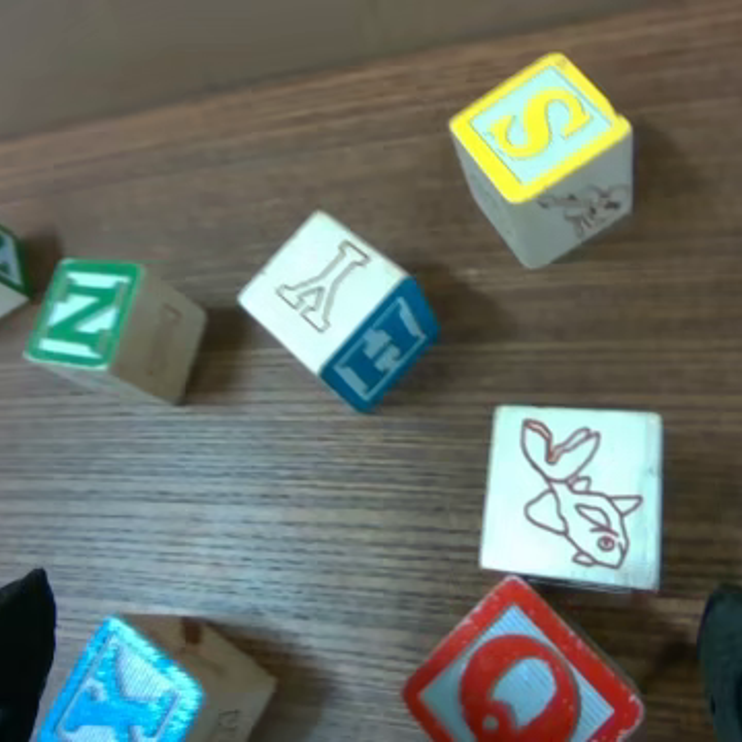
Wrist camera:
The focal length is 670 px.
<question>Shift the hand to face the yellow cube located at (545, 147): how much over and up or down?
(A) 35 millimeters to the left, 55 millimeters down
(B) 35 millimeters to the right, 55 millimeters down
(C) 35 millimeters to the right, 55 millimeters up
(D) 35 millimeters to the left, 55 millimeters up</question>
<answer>(C) 35 millimeters to the right, 55 millimeters up</answer>
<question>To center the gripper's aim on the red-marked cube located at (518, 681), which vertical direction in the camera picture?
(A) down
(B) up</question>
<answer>(A) down</answer>
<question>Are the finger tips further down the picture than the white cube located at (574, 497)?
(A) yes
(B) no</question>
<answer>(A) yes</answer>
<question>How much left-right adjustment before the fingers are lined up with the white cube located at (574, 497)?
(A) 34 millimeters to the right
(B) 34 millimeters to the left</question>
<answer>(A) 34 millimeters to the right</answer>
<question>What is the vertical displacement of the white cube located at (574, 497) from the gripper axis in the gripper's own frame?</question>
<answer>3 millimeters up</answer>
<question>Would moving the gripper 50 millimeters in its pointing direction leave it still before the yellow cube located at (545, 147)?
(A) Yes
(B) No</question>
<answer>(A) Yes</answer>
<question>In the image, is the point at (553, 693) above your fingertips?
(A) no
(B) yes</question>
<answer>(A) no</answer>
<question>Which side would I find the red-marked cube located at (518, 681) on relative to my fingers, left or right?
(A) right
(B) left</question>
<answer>(A) right</answer>
